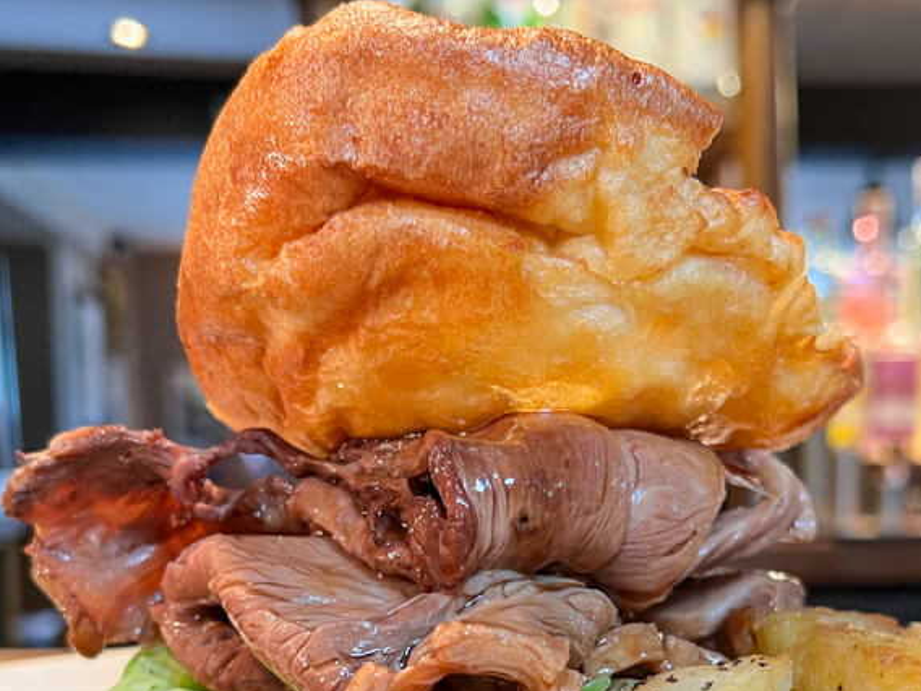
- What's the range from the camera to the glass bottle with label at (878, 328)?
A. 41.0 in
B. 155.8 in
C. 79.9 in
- C
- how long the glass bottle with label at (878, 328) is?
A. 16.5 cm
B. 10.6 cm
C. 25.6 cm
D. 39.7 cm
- C
